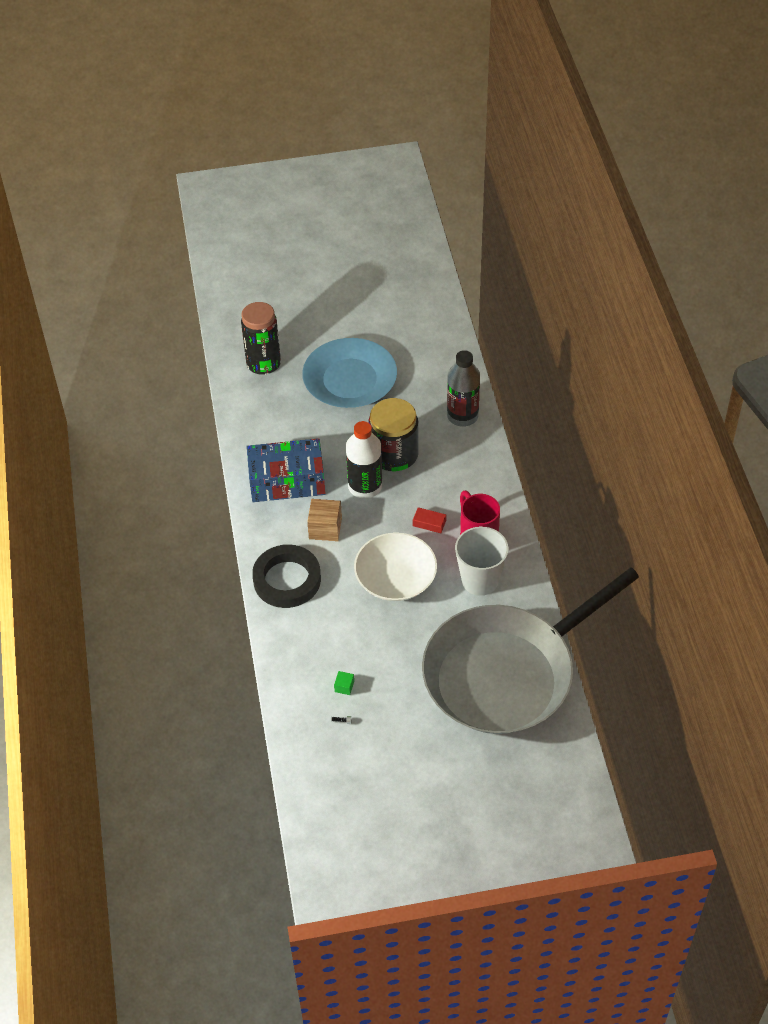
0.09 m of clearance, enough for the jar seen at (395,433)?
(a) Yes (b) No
a
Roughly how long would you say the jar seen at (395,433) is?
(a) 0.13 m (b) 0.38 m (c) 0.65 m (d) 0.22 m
a
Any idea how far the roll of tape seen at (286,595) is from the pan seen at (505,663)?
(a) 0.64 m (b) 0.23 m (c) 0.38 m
c
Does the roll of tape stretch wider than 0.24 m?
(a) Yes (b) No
b
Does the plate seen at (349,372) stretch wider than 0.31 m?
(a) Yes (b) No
b
